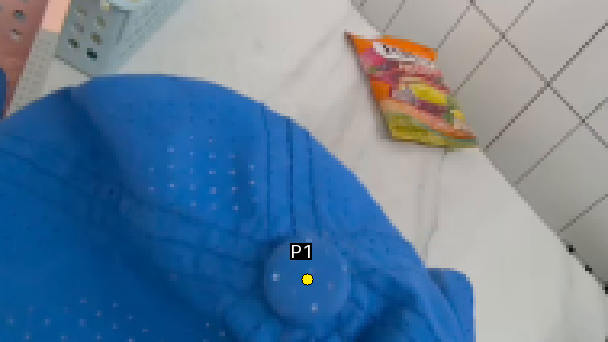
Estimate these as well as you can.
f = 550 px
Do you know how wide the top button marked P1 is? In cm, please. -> roughly 1.5 centimetres
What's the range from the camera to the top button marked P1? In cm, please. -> roughly 9.3 centimetres
